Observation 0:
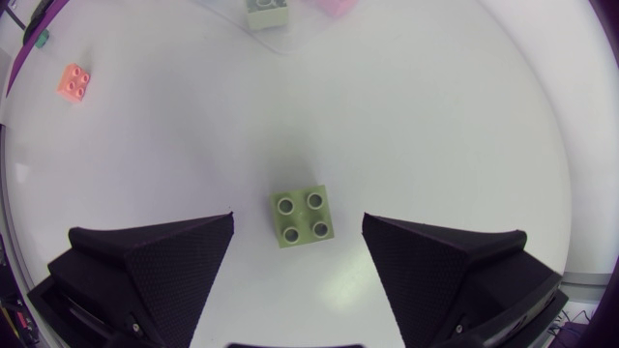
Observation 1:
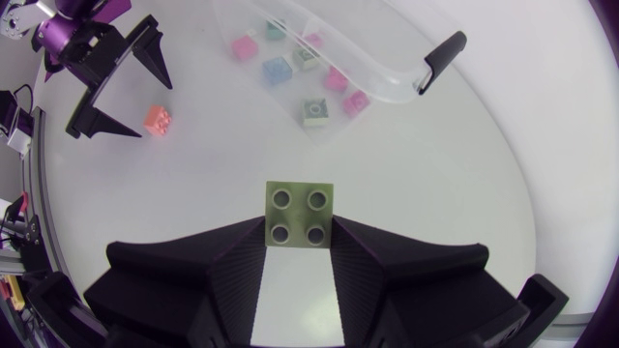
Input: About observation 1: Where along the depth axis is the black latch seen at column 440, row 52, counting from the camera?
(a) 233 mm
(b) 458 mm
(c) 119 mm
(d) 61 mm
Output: c
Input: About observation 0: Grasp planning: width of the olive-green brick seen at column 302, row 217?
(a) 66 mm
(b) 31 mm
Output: b
